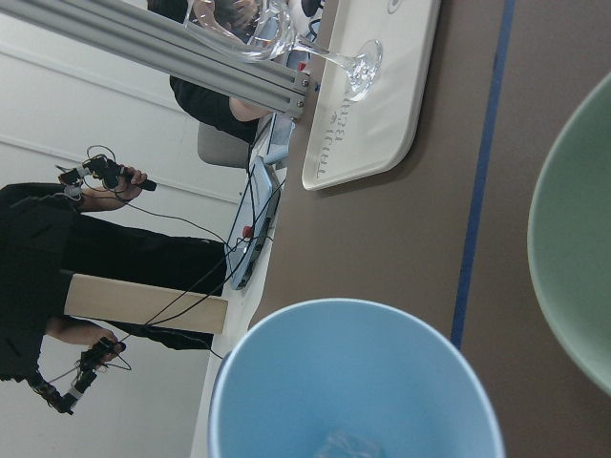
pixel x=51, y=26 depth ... 51.9cm.
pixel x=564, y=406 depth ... 20.9cm.
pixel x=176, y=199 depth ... 243.7cm.
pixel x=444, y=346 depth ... 15.9cm.
